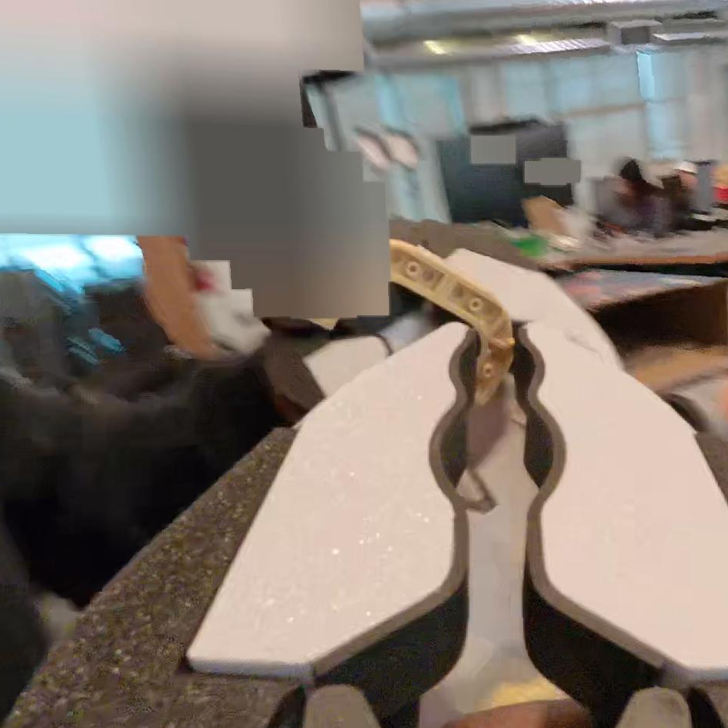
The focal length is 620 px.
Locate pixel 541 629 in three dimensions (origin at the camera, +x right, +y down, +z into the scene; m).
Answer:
(0.021, 0.032, 0.069)

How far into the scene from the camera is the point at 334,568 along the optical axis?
0.246ft

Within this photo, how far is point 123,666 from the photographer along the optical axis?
0.069 meters

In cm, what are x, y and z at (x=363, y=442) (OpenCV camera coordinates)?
(0.1, 1.2, 9.5)

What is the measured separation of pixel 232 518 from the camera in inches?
3.33

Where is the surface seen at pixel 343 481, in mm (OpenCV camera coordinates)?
(-2, 17, 88)

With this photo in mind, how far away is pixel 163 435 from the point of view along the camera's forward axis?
405 millimetres

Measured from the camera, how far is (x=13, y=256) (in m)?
5.557

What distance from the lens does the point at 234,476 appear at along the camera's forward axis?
0.300 ft

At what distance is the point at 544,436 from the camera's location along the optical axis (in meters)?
0.094

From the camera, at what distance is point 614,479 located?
0.081 m

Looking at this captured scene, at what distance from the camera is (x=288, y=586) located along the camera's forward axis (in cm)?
7.4
